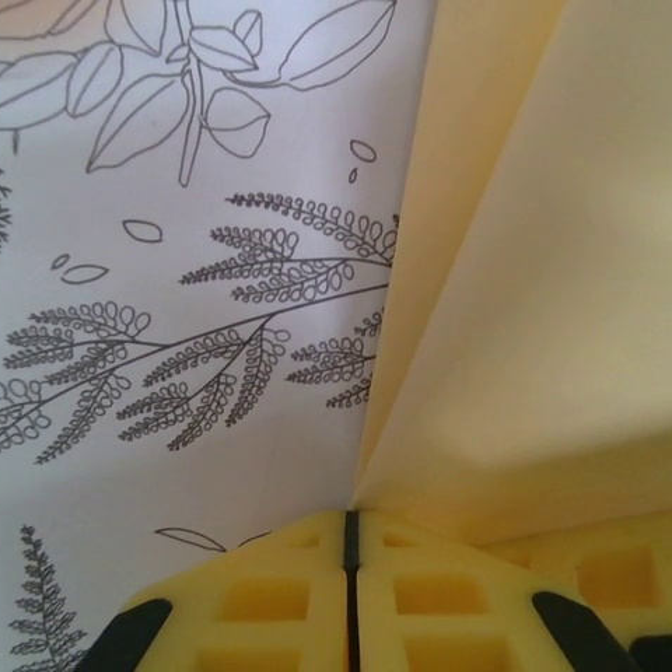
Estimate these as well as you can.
Aligning the TCP with the yellow paper at 487,42 requires a shift to the right.
Measured along the approach axis, the fingertips are short of the yellow paper at 487,42 by 2.4cm.
The up/down move of the end effector in its own frame that lines it up with the yellow paper at 487,42 is 7.6cm up.
